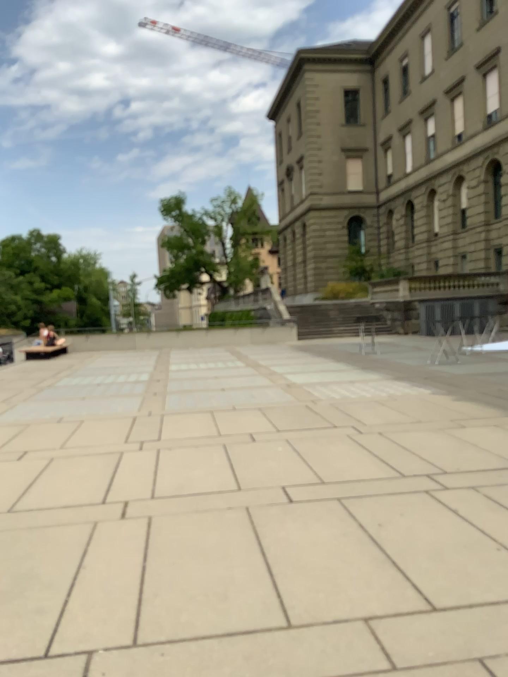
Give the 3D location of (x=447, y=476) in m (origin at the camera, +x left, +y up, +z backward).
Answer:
(-1.63, -1.18, -4.74)

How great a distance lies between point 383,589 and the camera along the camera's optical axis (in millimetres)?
3012

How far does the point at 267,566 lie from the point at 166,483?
6.04 ft

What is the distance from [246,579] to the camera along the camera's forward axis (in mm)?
3182

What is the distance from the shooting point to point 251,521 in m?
4.03

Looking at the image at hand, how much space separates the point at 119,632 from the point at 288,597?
2.88 ft

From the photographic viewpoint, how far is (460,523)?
12.5 feet

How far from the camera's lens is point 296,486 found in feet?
15.4

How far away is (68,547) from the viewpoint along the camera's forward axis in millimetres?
3721

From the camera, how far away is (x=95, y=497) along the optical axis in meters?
4.74

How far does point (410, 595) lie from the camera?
9.67ft

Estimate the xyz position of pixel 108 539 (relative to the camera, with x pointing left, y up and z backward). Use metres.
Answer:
(1.00, -1.39, -3.83)

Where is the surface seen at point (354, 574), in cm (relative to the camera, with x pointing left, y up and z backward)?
(-57, -136, -319)

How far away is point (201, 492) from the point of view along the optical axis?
4.71 metres
